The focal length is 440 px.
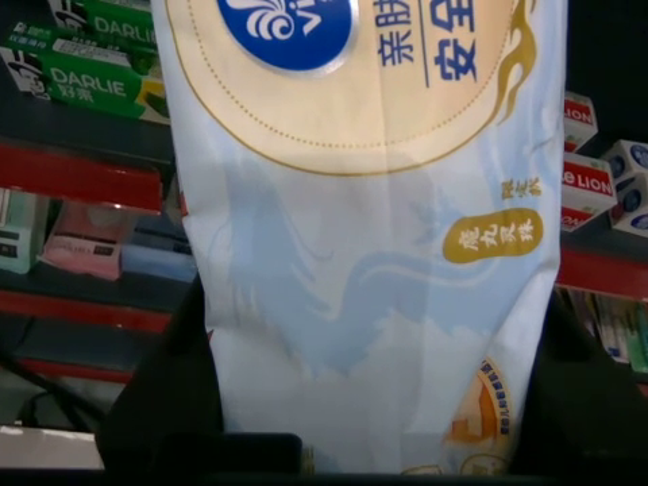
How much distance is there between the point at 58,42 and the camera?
31.6 cm

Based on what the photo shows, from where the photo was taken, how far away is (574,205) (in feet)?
1.184

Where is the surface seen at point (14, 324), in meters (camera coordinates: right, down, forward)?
(-0.721, 0.190, 1.023)

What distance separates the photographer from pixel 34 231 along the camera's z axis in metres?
0.678

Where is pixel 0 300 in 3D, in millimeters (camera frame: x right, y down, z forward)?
(-503, 89, 683)

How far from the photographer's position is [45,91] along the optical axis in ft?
1.101

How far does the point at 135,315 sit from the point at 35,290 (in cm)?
15.1

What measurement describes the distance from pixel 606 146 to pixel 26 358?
1196mm

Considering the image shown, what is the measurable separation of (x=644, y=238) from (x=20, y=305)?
83.1 centimetres

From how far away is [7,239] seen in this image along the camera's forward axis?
2.189 ft

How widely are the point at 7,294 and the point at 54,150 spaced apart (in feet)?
1.554

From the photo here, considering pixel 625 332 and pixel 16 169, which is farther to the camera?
pixel 625 332

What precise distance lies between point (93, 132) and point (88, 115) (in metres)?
0.017

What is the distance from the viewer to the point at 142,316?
719 millimetres

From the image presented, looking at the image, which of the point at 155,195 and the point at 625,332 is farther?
the point at 625,332

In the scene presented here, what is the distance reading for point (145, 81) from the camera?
31.9cm

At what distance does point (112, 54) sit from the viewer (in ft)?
1.037

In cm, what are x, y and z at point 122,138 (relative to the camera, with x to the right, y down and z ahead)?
(-15.7, -8.0, 34.1)

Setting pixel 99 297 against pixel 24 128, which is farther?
pixel 99 297

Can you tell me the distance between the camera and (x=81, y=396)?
1.093m

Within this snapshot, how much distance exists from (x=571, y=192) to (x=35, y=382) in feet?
3.869
